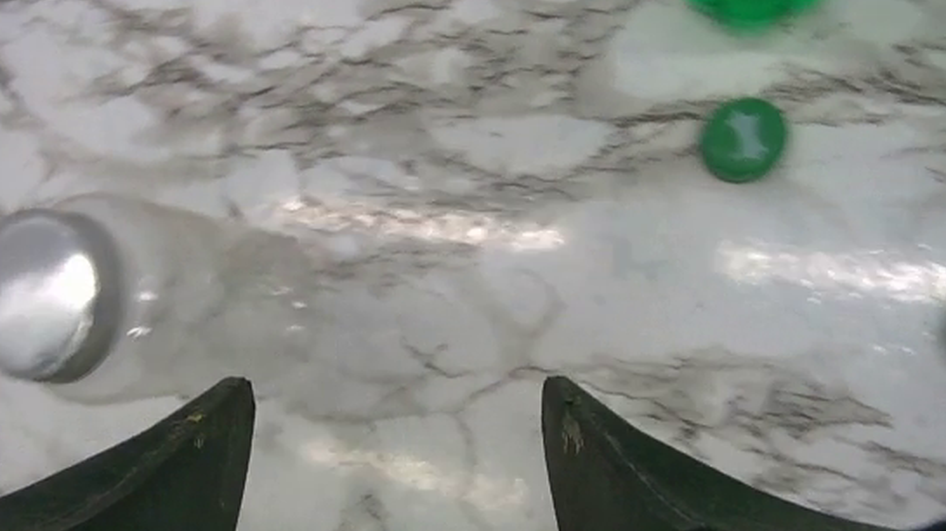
If every pixel's x is replaced by the image width minus x, which side of the silvery-grey cap near column 45, row 273 does the dark green cap near column 743, row 136 land on, left or right? Answer in JSON.
Answer:
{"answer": "left"}
If the photo were read like a map with north at the top, which of the dark green cap near column 743, row 136 or the silvery-grey cap near column 45, row 273 would be further south? Answer in JSON.
Answer:
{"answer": "the silvery-grey cap"}
If the dark green cap near column 743, row 136 is struck on the side facing away from the silvery-grey cap near column 45, row 273, which way does it get knocked from the camera's view, left or right? Answer in JSON.
Answer:
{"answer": "left"}
